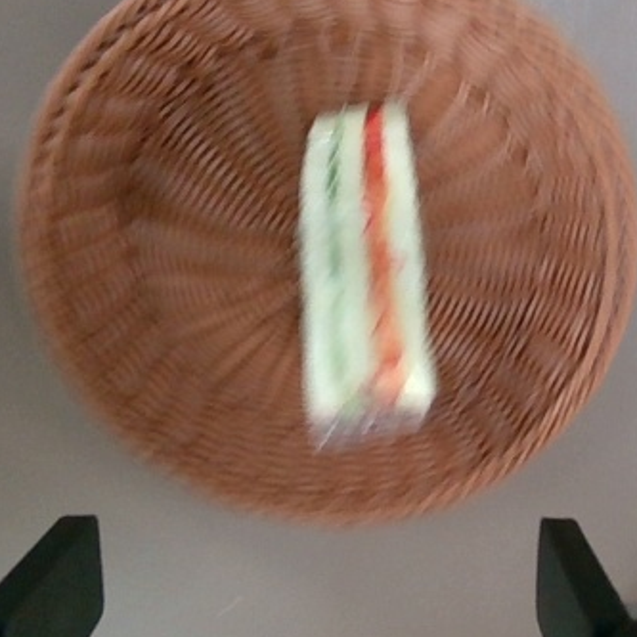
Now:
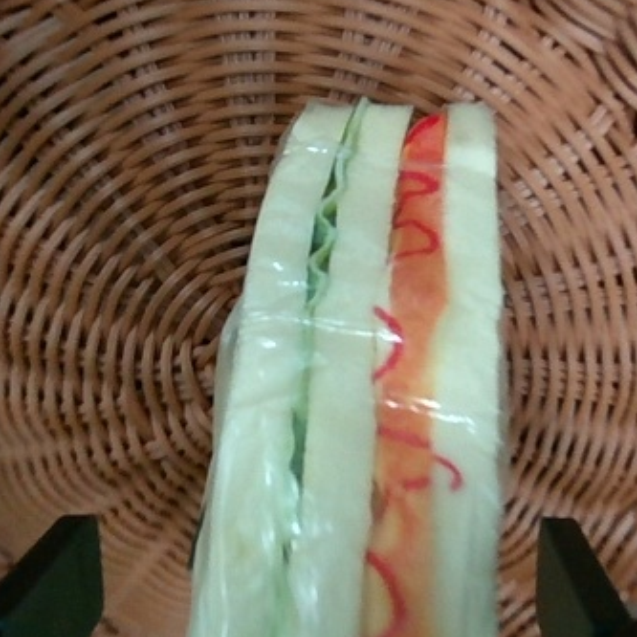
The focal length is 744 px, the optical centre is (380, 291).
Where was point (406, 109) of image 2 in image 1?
[364, 107]
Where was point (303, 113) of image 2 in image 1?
[315, 122]
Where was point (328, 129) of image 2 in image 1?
[328, 128]
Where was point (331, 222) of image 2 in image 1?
[335, 172]
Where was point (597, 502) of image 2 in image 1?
[513, 295]
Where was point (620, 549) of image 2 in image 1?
[531, 318]
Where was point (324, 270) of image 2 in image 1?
[334, 193]
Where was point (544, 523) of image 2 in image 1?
on the gripper
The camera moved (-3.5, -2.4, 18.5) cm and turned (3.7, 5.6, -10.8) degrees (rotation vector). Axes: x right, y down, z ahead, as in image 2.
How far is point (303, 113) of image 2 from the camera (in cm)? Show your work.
Match in image 1: (315, 122)
Lens distortion: small
Without the rotation = (315, 122) rotated by (-3.7, -5.6, 10.8) degrees = (271, 154)
Shift in y = 154 - 113 = 41 px
Pixels from centre = 154 - 291 = -137 px
Depth = (focal length * move down - pixels from centre * move ahead) / shift = (744 * (-2.4) - (-137) * 18.5) / 41 = (-1785.6 - (-2534.5)) / 41 = 748.9 / 41 = 18.3 cm
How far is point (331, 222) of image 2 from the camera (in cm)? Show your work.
Match in image 1: (335, 172)
Lens distortion: small
Without the rotation = (335, 172) rotated by (-3.7, -5.6, 10.8) degrees = (281, 207)
Shift in x = 281 - 331 = -50 px
Pixels from centre = 281 - 380 = -99 px
Depth = (focal length * move right - pixels from centre * move ahead) / shift = (744 * (-3.5) - (-99) * 18.5) / (-50) = (-2604 - (-1831.5)) / (-50) = -772.5 / (-50) = 15.4 cm
